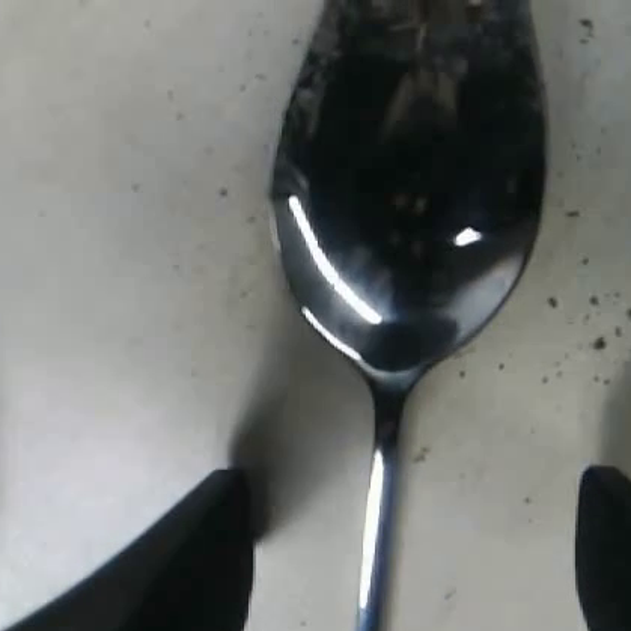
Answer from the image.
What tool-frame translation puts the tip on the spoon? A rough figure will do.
Left 0 cm, up 6 cm and back 0 cm.
